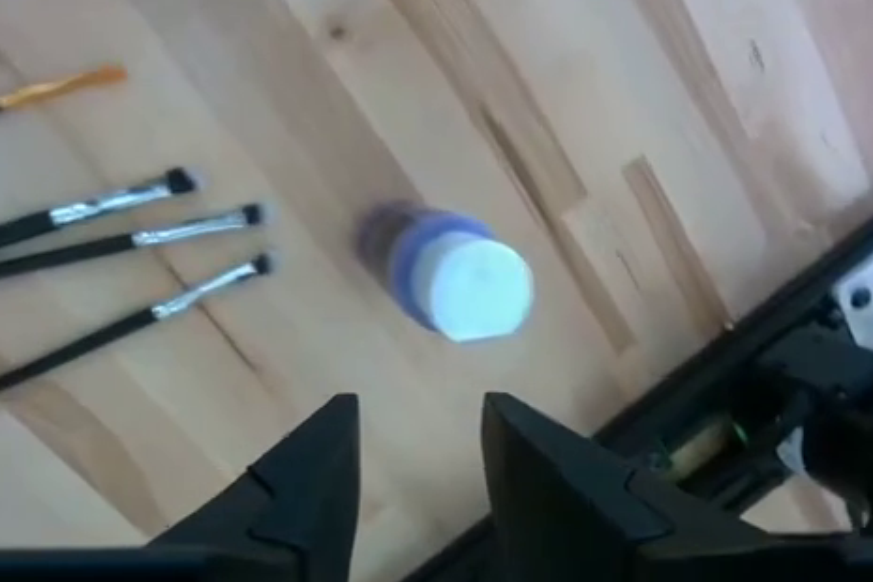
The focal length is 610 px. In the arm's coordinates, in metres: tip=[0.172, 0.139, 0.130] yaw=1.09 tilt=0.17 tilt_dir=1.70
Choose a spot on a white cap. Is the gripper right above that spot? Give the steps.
White cap: pixel (455, 284)
Where the gripper would land: (353, 273)
Offset right in the picture ~ 0.015 m
Offset up in the picture ~ 0.016 m
Picture right, in the arm's axes = (cos(yaw), sin(yaw)) = (cos(1.09), sin(1.09)) = (0.462, 0.887)
Picture up, in the arm's axes = (-sin(yaw), cos(yaw)) = (-0.887, 0.462)
Move = offset right * picture right + offset up * picture up = 0.015 * (0.462, 0.887) + 0.016 * (-0.887, 0.462) = (-0.007, 0.021) m
Goal = tip + move = (0.172, 0.139) + (-0.007, 0.021) = (0.165, 0.160) m
Length of the move = sqrt((-0.007)**2 + 0.021**2) = 0.022 m
Lined up (within 0.02 m)? 0.022 >= 0.02, so no
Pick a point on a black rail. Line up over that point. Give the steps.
Black rail: pixel (755, 393)
Where the gripper would land: (353, 273)
Offset right in the picture ~ 0.171 m
Offset up in the picture ~ -0.052 m
Picture right, in the arm's axes = (cos(yaw), sin(yaw)) = (cos(1.09), sin(1.09)) = (0.462, 0.887)
Picture up, in the arm's axes = (-sin(yaw), cos(yaw)) = (-0.887, 0.462)
Move = offset right * picture right + offset up * picture up = 0.171 * (0.462, 0.887) + (-0.052) * (-0.887, 0.462) = (0.125, 0.128) m
Goal = tip + move = (0.172, 0.139) + (0.125, 0.128) = (0.297, 0.267) m
Length of the move = sqrt(0.125**2 + 0.128**2) = 0.179 m
Lined up before the move (within 0.02 m)? 0.179 >= 0.02, so no
